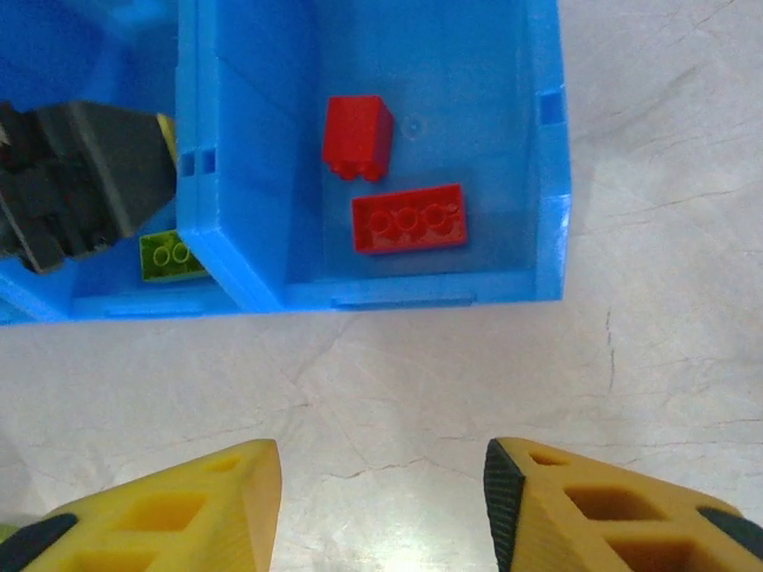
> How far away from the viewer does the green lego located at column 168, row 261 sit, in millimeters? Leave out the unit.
314
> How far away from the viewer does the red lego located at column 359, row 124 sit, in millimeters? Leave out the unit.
271
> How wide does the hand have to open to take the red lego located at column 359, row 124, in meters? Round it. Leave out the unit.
0.04
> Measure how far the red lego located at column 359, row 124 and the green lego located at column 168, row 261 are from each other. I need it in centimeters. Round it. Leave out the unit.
16
